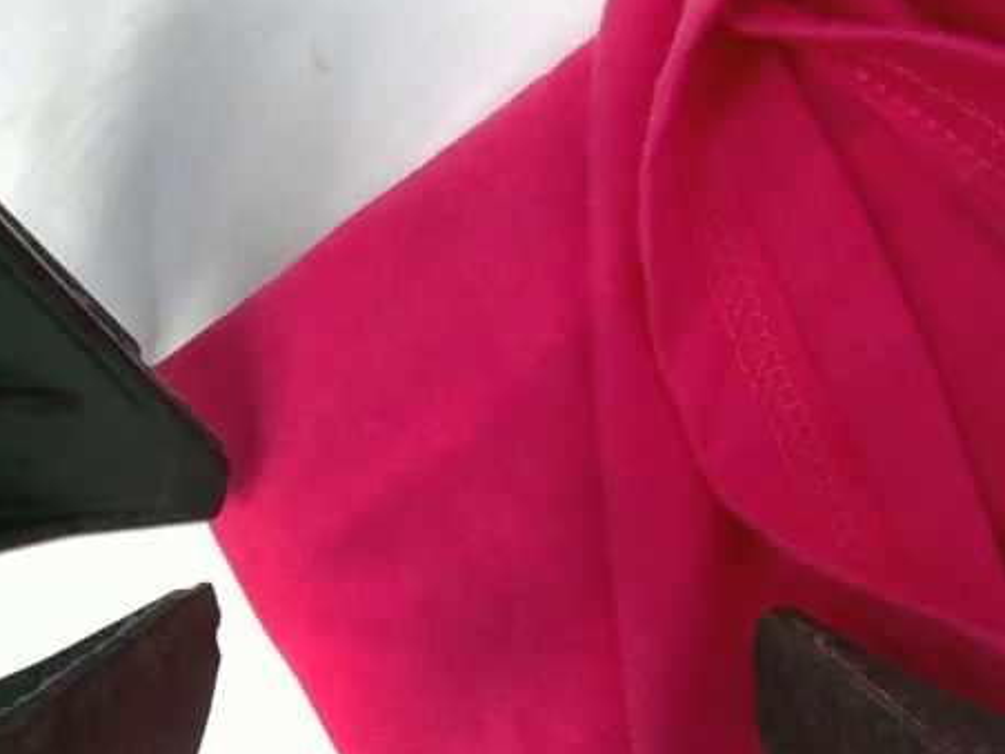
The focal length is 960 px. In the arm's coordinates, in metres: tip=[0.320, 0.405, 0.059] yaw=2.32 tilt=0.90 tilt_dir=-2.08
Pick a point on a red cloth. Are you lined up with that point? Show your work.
Red cloth: at (890, 321)
Going straight down, the gripper lands at: (525, 606)
Gap right in the picture ≈ 0.059 m
Gap up in the picture ≈ 0.047 m
Picture right, in the arm's axes = (cos(yaw), sin(yaw)) = (cos(2.32), sin(2.32)) = (-0.681, 0.732)
Picture up, in the arm's axes = (-sin(yaw), cos(yaw)) = (-0.732, -0.681)
Move = gap right * picture right + gap up * picture up = 0.059 * (-0.681, 0.732) + 0.047 * (-0.732, -0.681) = (-0.075, 0.011) m
New position = tip + move = (0.320, 0.405) + (-0.075, 0.011) = (0.245, 0.416) m
Distance to move = sqrt((-0.075)^2 + 0.011^2) = 0.076 m
Lined up (within 0.02 m)? 0.076 >= 0.02, so no
